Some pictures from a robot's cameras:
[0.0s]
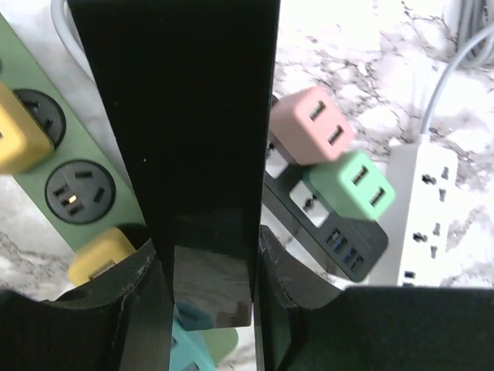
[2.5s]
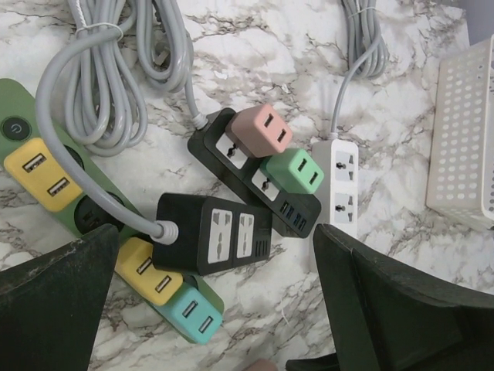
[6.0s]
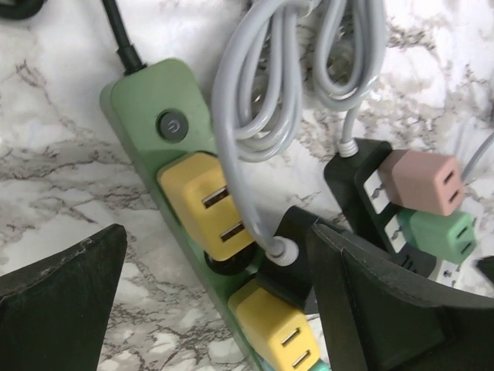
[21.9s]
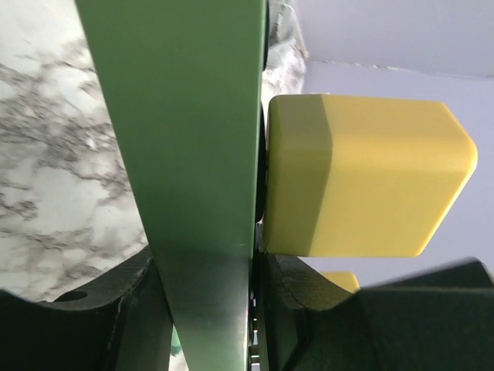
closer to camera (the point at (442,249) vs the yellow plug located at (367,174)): the yellow plug located at (367,174)
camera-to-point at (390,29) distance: 64.0 cm
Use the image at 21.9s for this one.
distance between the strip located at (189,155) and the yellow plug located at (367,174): 4.0 cm
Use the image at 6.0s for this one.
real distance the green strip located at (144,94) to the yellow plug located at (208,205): 6.8 cm
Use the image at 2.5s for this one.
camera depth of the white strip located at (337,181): 39.1 cm
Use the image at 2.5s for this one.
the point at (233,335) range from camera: 33.7 cm
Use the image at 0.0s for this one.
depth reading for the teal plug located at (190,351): 15.8 cm
